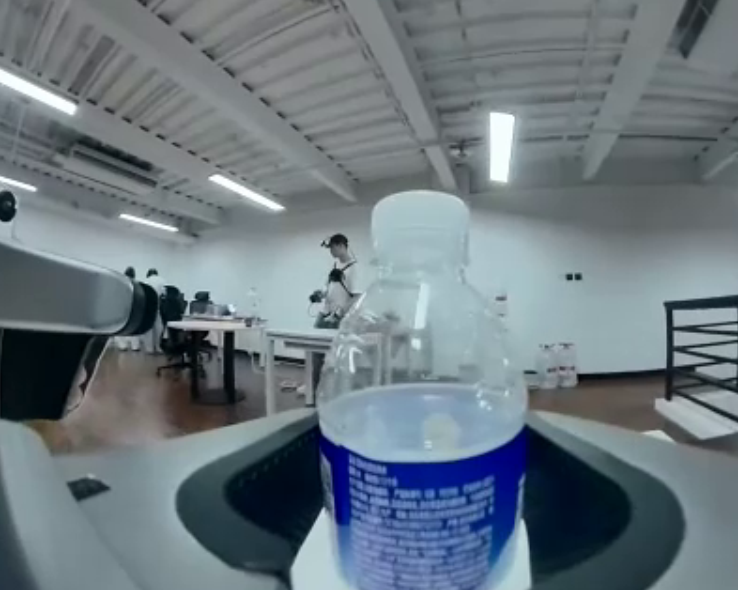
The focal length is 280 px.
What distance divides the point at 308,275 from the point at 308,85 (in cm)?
271.1

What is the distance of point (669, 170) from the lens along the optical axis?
6.930ft

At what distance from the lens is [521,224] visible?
10.020 feet

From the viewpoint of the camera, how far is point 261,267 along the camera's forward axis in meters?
4.724

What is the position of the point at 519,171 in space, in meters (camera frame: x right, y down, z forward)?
(1.885, -1.569, 3.047)

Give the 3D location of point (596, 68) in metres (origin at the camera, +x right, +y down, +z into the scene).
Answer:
(1.750, -1.810, 1.369)

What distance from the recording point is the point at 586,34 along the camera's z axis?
43.94 inches

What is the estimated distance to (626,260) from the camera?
2.464 meters

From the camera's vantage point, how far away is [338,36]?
5.182ft

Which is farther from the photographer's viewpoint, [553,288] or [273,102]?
[553,288]

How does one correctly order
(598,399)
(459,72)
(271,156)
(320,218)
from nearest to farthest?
(459,72)
(598,399)
(271,156)
(320,218)

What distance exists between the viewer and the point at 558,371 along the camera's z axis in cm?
263.4

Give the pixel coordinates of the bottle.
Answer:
(421, 483)

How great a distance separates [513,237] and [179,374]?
14.394 feet

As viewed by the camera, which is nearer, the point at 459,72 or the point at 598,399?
the point at 459,72

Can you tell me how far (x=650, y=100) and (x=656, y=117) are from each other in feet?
1.088

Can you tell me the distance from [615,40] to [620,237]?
7.408ft

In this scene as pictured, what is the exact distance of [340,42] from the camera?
5.366ft
